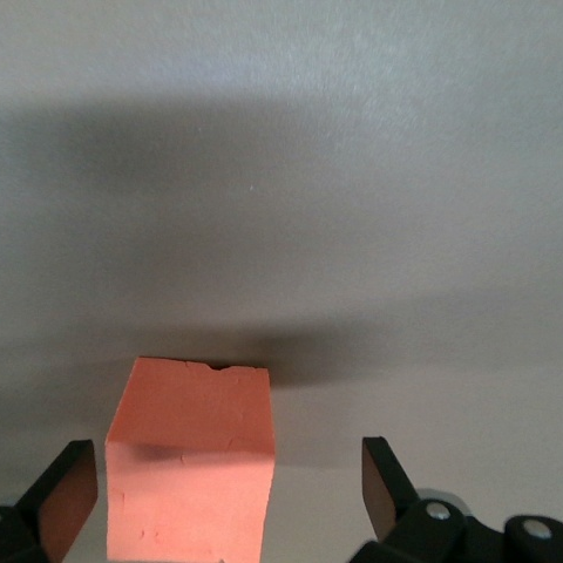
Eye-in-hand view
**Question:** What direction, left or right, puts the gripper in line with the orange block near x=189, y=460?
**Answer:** Left.

